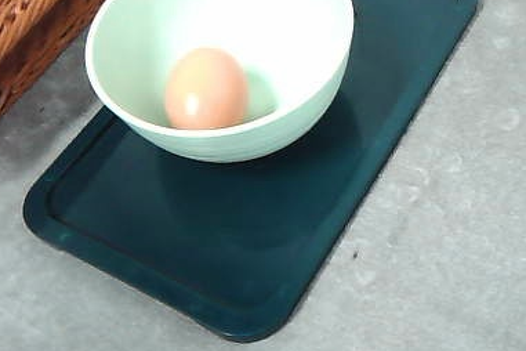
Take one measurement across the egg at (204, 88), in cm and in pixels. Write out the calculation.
Physical size: about 4.0 cm
Opposite edges: (166, 88), (246, 88)
Size in pixels = 246 - 166 = 80 px
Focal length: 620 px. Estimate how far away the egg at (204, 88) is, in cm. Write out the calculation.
Distance from the camera = focal length * physical size / size in pixels = 620 * 4.0 / 80 = 31.0 cm
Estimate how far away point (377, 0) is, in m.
0.392
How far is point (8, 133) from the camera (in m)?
0.369
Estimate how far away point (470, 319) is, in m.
0.296
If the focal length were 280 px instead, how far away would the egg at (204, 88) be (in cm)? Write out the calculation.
Distance from the camera = focal length * physical size / size in pixels = 280 * 4.0 / 80 = 14.0 cm
